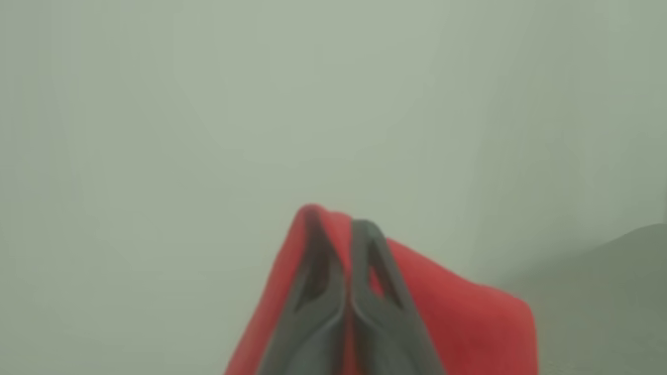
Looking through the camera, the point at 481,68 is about 0.882 m away.
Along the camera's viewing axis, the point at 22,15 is 0.474 m out.
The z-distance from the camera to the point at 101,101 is 0.529 m.
